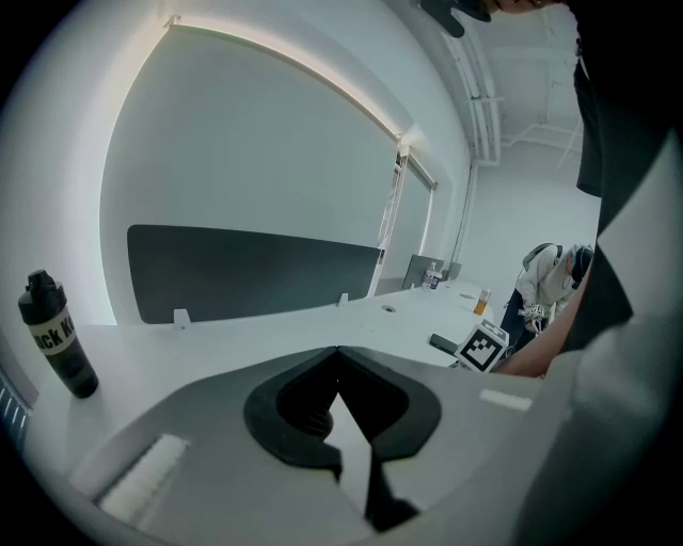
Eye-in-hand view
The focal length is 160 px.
(1) How far is the spot at (355, 189) away from the spot at (326, 257), in cm?
Solution: 44.7 centimetres
(2) Looking at this photo, would you say the spot at (326, 257) is nearer to the camera than the spot at (440, 261)? Yes or no?
Solution: Yes
(3) closest to cam between the spot at (377, 131) and the spot at (252, 245)?
Solution: The spot at (252, 245)
(4) Estimate the real-world distance between the spot at (316, 162) and the spot at (252, 245). (in cm)
Solution: 44.6 centimetres
(5) Depth reading at the spot at (356, 276), in cm?
Solution: 65.5 centimetres
(6) In three-dimensional space, how far apart are the spot at (377, 131) and the spot at (440, 261), in cm?
Solution: 107.7 centimetres
